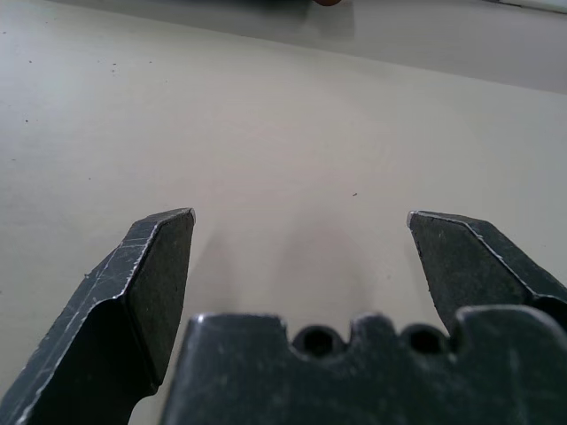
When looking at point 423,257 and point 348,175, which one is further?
point 348,175

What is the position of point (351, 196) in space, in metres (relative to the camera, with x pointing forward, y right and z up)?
(0.145, 0.030, 0.007)

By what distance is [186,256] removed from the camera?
0.093 m

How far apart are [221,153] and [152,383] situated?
101 mm

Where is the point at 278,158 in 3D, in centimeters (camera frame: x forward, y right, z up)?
(15.3, 0.0, 2.4)

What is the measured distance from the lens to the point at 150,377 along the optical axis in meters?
0.067

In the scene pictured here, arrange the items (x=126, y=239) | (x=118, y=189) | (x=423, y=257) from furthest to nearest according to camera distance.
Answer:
(x=118, y=189) → (x=423, y=257) → (x=126, y=239)

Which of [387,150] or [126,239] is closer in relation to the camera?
[126,239]

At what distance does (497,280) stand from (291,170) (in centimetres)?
9.7

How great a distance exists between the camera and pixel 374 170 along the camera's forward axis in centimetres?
15.8

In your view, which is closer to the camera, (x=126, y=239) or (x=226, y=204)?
(x=126, y=239)

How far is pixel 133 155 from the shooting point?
142 mm

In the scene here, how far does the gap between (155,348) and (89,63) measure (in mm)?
161

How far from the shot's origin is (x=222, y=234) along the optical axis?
12.6cm

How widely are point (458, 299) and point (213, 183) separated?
0.314 ft

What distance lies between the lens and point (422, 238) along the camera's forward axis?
0.320 feet

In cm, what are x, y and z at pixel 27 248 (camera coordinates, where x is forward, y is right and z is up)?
(11.3, -8.3, -1.2)

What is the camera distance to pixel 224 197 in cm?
13.6

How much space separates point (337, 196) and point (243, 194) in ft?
0.128

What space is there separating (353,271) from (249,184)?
5.3 cm

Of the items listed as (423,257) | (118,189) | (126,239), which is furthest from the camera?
(118,189)

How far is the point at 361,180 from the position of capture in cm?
15.3

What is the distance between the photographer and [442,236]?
0.086 metres
